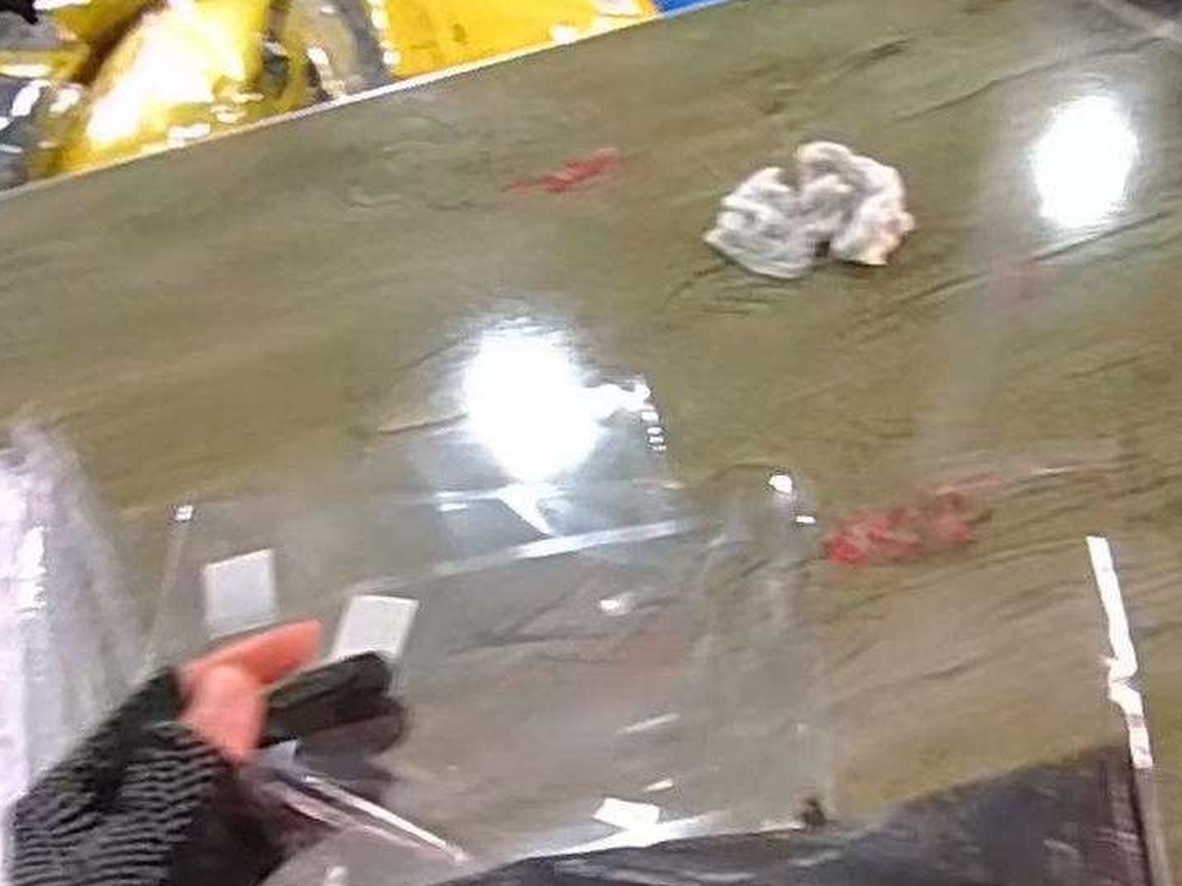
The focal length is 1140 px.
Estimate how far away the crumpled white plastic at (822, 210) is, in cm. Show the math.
Endpoints: (704, 239), (911, 211)
Actual size ~ 10.9 cm
Size in the image = sqrt((911 - 704)**2 + (239 - 211)**2) = 209 px
Distance from the camera = focal length * actual size / size in the image = 1140 * 10.9 / 209 = 59.5 cm
